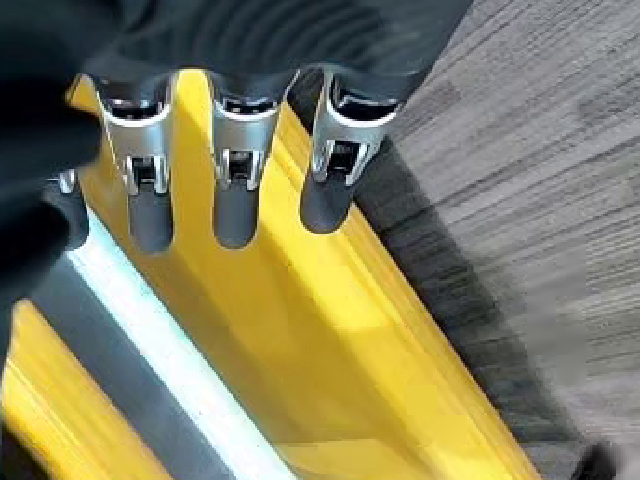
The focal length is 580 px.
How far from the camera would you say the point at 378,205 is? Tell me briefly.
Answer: It's roughly 806 mm from the lens.
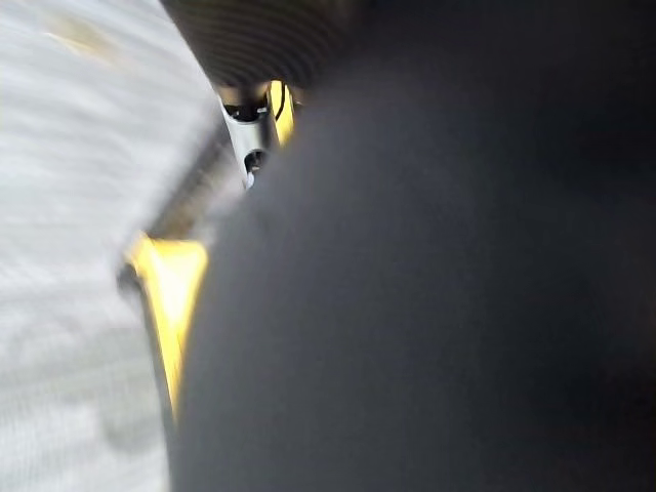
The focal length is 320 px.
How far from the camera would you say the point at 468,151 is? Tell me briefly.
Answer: It's roughly 57 mm from the lens.
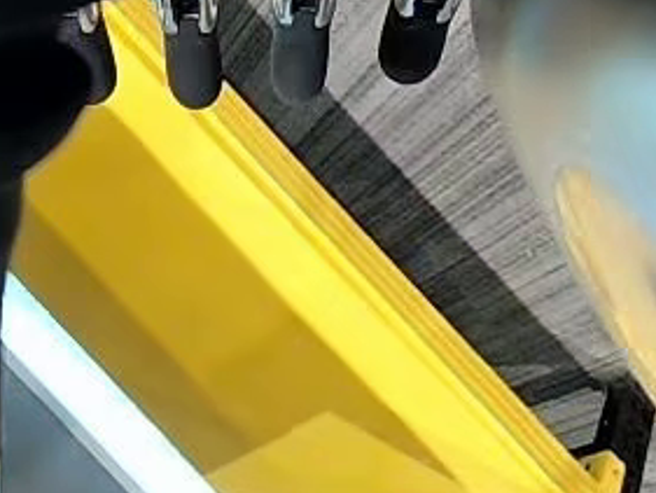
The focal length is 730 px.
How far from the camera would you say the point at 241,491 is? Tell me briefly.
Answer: It's roughly 805 mm from the lens.
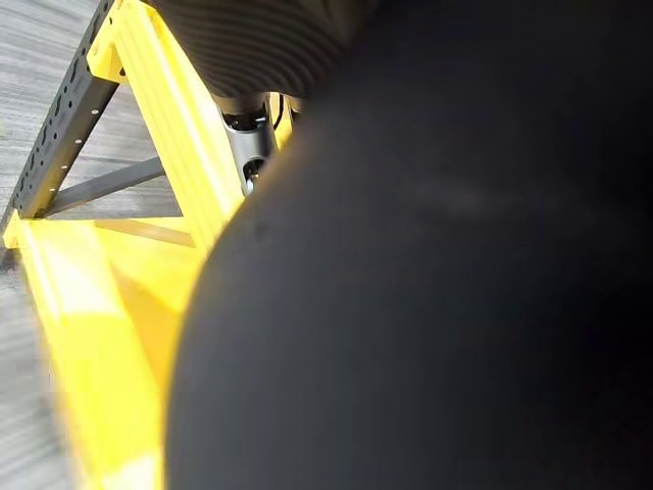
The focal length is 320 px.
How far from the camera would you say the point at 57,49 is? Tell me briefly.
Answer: It's roughly 591 mm from the lens.
